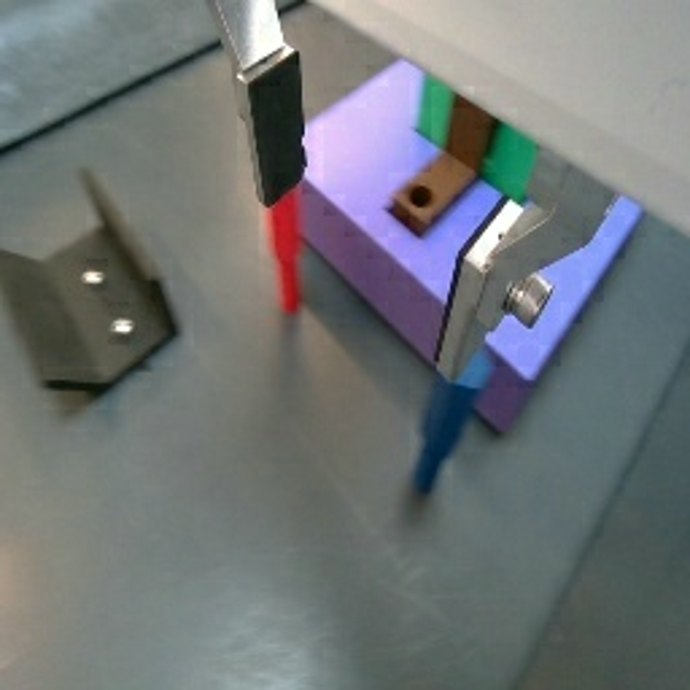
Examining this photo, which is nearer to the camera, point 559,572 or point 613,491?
point 559,572

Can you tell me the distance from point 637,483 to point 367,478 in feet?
0.539

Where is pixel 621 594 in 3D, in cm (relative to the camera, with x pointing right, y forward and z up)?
(14.6, 21.5, -9.7)

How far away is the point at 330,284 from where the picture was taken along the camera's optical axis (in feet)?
1.126

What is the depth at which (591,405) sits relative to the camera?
0.296 m

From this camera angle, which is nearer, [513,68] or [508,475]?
[513,68]

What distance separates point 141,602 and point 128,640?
0.015 meters

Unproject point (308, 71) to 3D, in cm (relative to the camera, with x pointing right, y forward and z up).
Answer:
(-3.4, 49.5, 24.2)

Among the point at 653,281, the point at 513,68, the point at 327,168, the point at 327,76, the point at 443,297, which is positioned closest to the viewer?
the point at 513,68

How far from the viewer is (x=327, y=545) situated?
0.820 ft

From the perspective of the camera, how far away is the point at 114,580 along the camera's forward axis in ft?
0.783

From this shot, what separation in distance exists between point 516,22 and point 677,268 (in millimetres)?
397

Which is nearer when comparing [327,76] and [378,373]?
[378,373]

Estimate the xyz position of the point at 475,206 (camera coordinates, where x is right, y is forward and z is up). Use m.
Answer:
(0.101, 0.307, 0.076)

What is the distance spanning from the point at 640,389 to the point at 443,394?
203 millimetres

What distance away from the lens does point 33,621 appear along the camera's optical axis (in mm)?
229

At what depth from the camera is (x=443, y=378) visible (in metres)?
0.190

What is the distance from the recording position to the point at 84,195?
0.389 m

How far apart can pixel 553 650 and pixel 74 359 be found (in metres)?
0.318

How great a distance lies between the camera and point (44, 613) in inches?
9.08

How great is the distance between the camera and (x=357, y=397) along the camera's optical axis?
0.970 feet

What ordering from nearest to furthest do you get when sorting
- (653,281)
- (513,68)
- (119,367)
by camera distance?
1. (513,68)
2. (119,367)
3. (653,281)

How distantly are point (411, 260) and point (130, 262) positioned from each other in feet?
0.690
